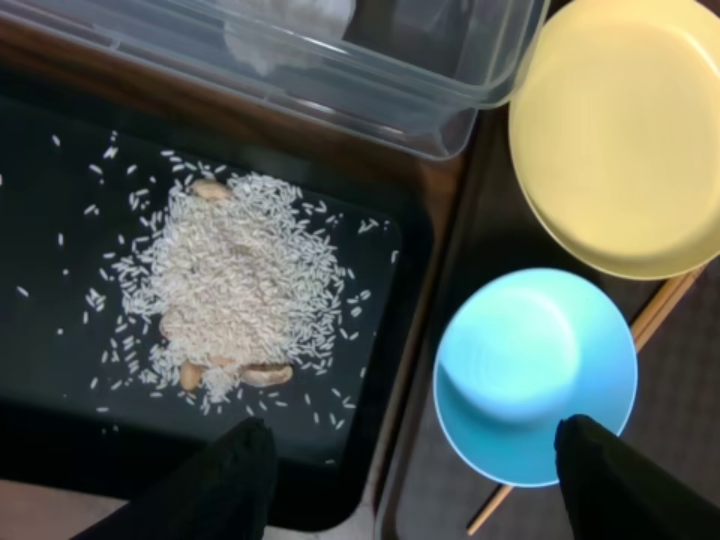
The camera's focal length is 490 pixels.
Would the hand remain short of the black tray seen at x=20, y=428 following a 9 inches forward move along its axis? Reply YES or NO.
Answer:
NO
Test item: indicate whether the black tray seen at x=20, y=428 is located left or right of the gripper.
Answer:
left
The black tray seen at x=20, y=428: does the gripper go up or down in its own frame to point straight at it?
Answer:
down
